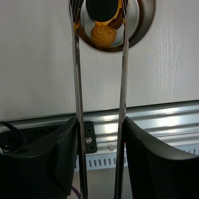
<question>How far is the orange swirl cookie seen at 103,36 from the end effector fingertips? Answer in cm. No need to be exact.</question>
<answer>16 cm</answer>
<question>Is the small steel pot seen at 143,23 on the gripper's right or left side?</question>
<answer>Right</answer>
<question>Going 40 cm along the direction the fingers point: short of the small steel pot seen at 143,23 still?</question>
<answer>Nope</answer>
